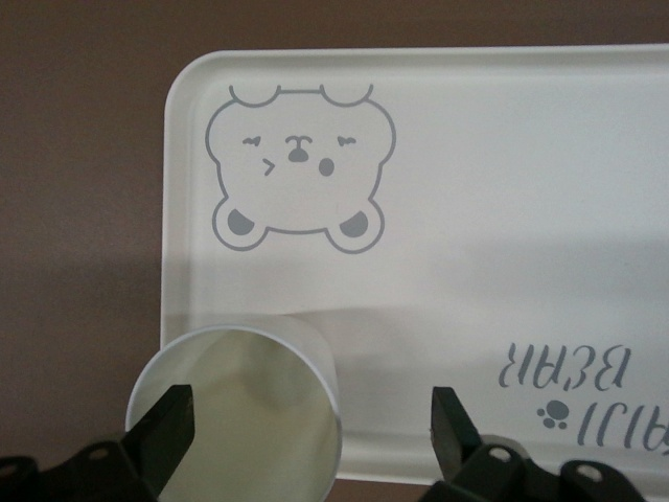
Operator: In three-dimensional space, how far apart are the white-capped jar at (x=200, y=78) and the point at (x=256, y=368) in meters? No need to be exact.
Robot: There isn't a white-capped jar in this view.
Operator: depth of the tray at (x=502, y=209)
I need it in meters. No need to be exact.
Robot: 0.21 meters.
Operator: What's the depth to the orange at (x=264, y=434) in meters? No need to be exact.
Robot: I can't see the orange here.
